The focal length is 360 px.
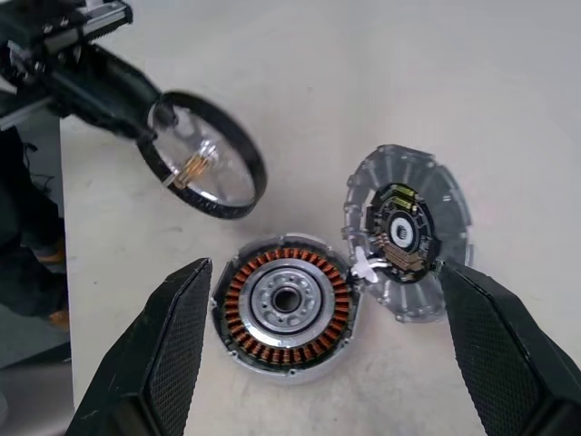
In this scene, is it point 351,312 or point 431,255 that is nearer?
point 431,255

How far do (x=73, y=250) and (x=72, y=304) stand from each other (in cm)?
5.0

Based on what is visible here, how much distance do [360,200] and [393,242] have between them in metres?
0.03

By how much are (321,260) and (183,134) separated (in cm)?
11.4

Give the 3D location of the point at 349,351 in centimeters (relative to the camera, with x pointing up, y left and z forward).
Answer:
(-8.3, -3.9, 21.9)

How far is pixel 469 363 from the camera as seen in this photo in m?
0.09

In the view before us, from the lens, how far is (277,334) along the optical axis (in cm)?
20.4

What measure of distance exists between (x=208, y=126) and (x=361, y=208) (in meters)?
0.10

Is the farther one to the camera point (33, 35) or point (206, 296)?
point (33, 35)

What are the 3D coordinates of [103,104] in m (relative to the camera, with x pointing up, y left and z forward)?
(0.057, 0.093, 0.179)

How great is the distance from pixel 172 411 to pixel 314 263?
6.60 inches

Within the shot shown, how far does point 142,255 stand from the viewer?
274 mm

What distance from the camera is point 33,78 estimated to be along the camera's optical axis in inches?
7.34

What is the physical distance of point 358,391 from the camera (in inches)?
8.05

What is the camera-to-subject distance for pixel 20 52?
0.18 meters

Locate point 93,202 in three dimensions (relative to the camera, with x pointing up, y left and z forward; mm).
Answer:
(13, 171, 315)

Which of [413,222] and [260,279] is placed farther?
[260,279]

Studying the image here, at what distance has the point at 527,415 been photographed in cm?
6.5

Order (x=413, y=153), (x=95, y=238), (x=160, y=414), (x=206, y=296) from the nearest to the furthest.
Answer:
1. (x=160, y=414)
2. (x=206, y=296)
3. (x=413, y=153)
4. (x=95, y=238)

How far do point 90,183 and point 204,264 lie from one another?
0.28 meters

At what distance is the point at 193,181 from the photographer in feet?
0.72

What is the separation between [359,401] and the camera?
201 mm

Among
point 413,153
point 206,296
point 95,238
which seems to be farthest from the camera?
point 95,238
